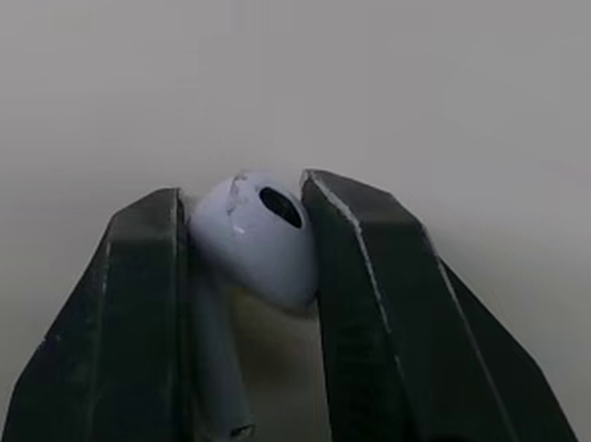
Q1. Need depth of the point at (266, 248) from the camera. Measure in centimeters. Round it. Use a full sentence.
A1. The point at (266, 248) is at a depth of 9 centimeters.

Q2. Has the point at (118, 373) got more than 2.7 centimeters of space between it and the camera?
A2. yes

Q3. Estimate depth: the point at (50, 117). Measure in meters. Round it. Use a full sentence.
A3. The point at (50, 117) lies at roughly 0.11 meters from the camera.

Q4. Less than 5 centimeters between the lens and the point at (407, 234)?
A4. no

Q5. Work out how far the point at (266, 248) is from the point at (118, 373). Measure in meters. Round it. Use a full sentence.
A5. The vector from the point at (266, 248) to the point at (118, 373) has a length of 0.03 meters.

